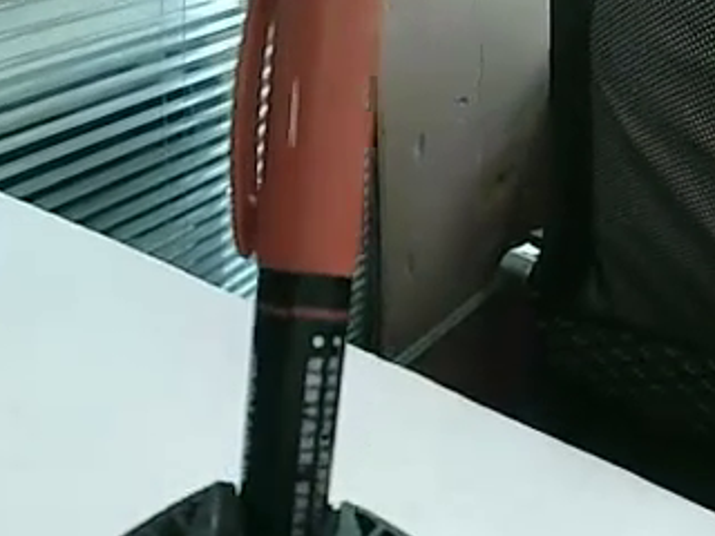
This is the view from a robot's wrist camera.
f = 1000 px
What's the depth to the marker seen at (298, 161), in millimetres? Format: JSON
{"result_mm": 122}

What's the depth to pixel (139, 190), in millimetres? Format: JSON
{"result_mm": 968}

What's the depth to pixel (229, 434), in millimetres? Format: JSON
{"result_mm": 498}

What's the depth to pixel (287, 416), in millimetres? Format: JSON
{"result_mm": 126}

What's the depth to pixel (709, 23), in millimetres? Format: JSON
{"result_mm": 714}

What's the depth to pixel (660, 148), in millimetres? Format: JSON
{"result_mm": 778}

